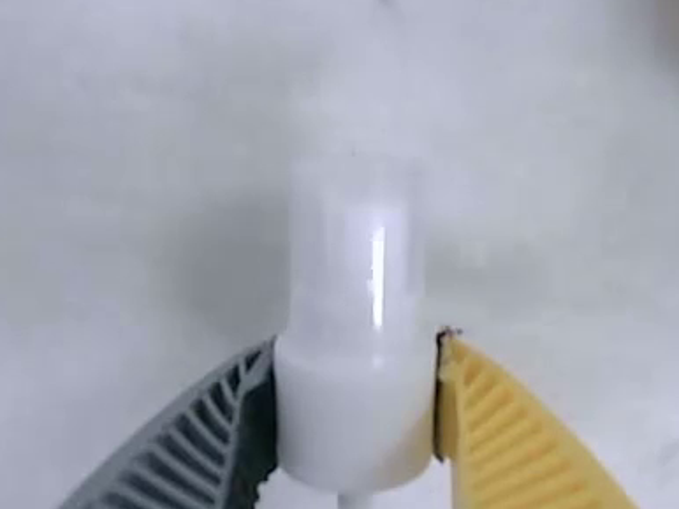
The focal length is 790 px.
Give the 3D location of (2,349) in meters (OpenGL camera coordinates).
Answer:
(-0.060, -0.017, -0.145)

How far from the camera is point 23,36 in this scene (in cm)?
13.6

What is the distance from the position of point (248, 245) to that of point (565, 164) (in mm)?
59

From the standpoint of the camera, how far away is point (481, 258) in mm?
144

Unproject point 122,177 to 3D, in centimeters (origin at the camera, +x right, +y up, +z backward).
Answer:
(-3.8, 1.4, -14.0)

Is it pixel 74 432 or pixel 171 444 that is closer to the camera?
pixel 171 444

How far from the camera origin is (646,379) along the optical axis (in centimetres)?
14.9

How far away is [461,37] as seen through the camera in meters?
0.137

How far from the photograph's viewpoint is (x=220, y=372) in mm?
119

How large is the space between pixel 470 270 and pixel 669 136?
4.3cm

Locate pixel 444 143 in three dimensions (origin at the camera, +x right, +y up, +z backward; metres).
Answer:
(0.019, 0.020, -0.140)

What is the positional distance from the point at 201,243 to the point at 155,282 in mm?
11

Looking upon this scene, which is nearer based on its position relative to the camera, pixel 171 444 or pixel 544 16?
pixel 171 444

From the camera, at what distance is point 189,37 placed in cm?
13.7

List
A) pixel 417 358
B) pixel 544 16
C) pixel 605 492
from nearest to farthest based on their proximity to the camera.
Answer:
pixel 605 492
pixel 417 358
pixel 544 16

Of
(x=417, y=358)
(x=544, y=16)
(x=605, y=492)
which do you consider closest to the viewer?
(x=605, y=492)

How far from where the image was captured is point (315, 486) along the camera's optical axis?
0.117 metres

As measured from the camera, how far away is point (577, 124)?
0.460 feet

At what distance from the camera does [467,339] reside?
0.146 meters

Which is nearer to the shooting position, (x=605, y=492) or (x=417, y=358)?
(x=605, y=492)

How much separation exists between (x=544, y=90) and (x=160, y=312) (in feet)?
0.260
